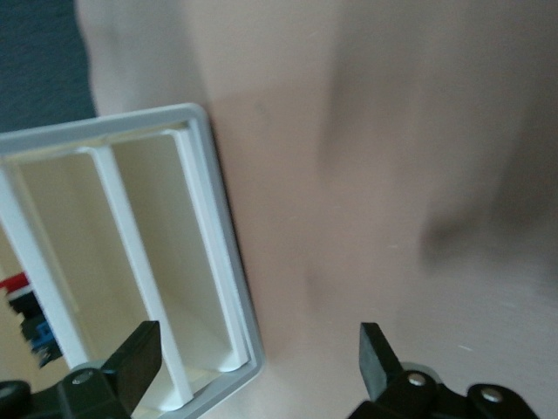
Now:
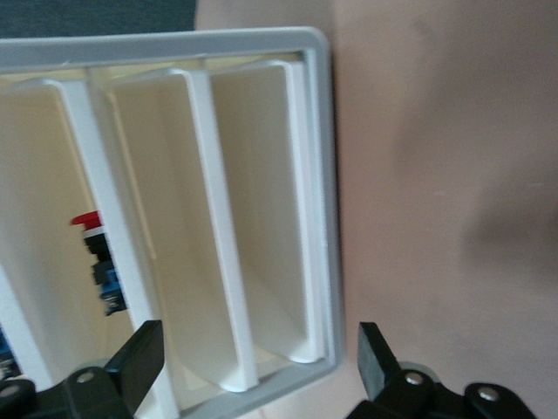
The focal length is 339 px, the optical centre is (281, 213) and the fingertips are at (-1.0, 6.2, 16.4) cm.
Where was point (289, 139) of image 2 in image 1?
[187, 187]
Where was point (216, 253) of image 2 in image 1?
[139, 291]
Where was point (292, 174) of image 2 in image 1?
[194, 213]
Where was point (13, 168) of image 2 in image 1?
out of view
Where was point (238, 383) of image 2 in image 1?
[175, 402]
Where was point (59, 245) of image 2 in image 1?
out of view
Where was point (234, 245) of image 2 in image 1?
[153, 281]
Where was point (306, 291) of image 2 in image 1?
[222, 309]
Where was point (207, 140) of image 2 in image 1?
[117, 199]
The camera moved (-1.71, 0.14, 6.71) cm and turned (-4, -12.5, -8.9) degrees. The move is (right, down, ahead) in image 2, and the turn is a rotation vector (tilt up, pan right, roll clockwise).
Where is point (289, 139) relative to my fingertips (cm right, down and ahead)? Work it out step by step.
Match in image 1: (187, 187)
Lens distortion: small
Without the rotation = (187, 187) rotated by (4, 12.5, 8.9) degrees = (269, 156)
Shift in x = 269 - 289 = -20 px
Pixels from centre = 269 - 281 = -12 px
Depth = (focal length * move right - pixels from centre * move ahead) / shift = (339 * (-1.71) - (-12) * 6.71) / (-20) = (-579.69 - (-80.52)) / (-20) = -499.17 / (-20) = 25.0 cm
Right of the camera = (x - centre x) * depth / focal length = (289 - 281) * 25.0 / 339 = 0.6 cm
Down from the camera = (y - centre y) * depth / focal length = (139 - 213) * 25.0 / 339 = -5.5 cm
From the fingertips = (right, down, depth) - fingertips = (0.6, -5.5, 25.0) - (-1.0, 6.2, 16.4) = (1.6, -11.7, 8.6) cm
Between the fingers? no
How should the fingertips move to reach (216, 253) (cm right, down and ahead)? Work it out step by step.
Match in image 1: (139, 291)
Lens distortion: small
Without the rotation = (139, 291) rotated by (4, 12.5, 8.9) degrees = (213, 247)
Shift in y = 247 - 253 = -6 px, too small to triangulate
Estimated depth ~ 25.1 cm
Right of the camera = (x - centre x) * depth / focal length = (216 - 281) * 25.1 / 339 = -4.8 cm
Down from the camera = (y - centre y) * depth / focal length = (253 - 213) * 25.1 / 339 = 3.0 cm
From the fingertips = (right, down, depth) - fingertips = (-4.8, 3.0, 25.1) - (-1.0, 6.2, 16.4) = (-3.8, -3.2, 8.7) cm
Between the fingers? no
